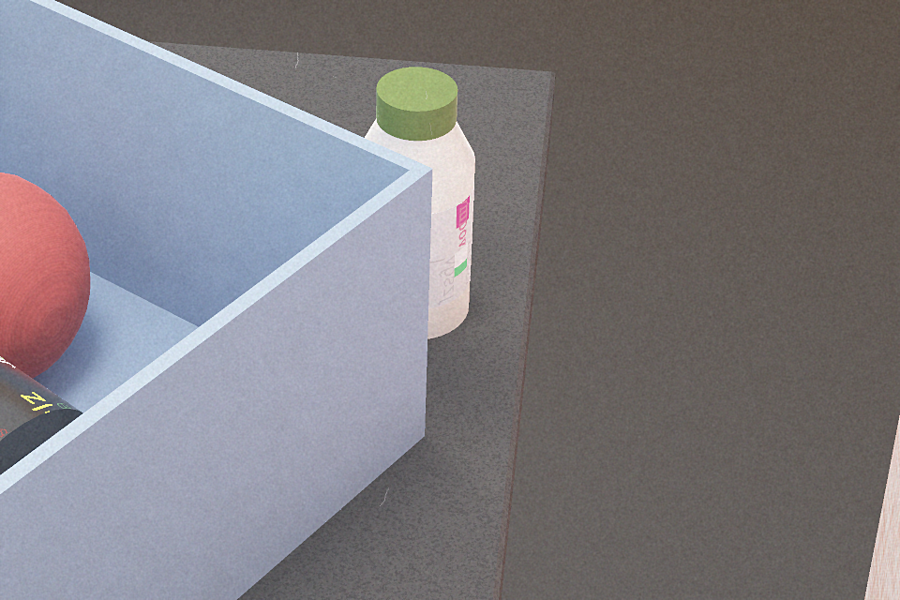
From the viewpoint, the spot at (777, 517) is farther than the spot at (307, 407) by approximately 108.1cm.
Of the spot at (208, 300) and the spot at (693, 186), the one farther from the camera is the spot at (693, 186).
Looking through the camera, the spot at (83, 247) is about 87.4cm away.
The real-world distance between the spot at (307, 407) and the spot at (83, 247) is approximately 12.6cm.
